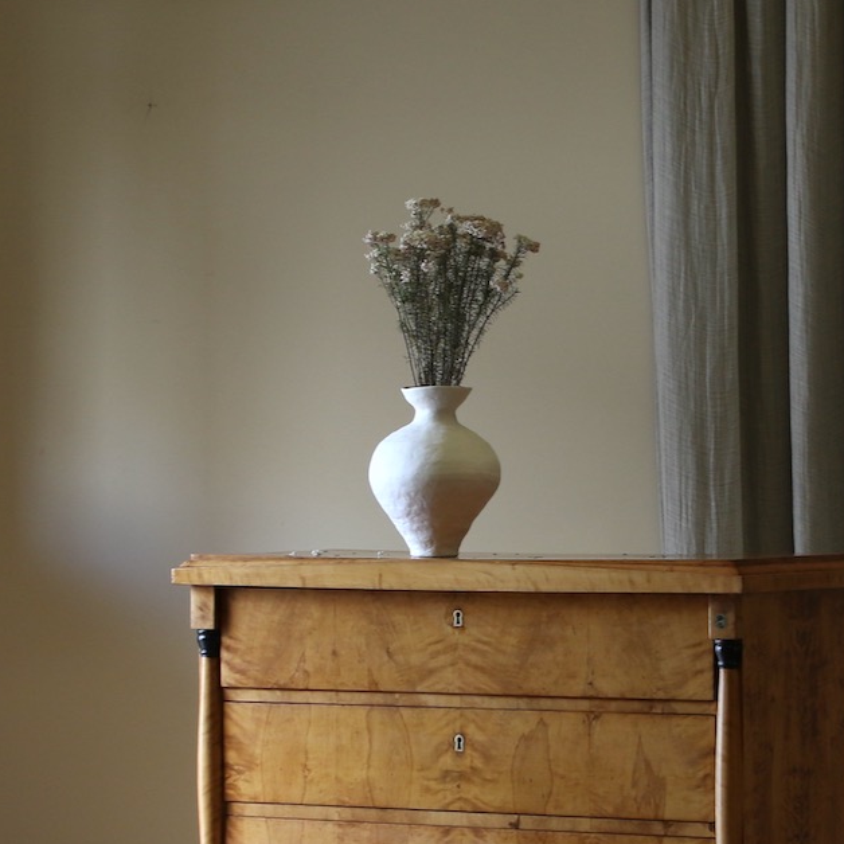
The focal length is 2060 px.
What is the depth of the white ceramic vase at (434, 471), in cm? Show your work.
Edges: (433, 385), (433, 557)
Real size ≈ 25.9 cm
Apparent size = 557 - 385 = 172 px
Distance from the camera = focal length × real size / apparent size = 2060 × 25.9 / 172 = 310.2 cm
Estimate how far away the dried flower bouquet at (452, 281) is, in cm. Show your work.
Edges: (499, 222), (415, 385)
Real size ≈ 28.0 cm
Apparent size = √((499 - 415)² + (385 - 222)²) = 183 px
Distance from the camera = focal length × real size / apparent size = 2060 × 28.0 / 183 = 315.2 cm
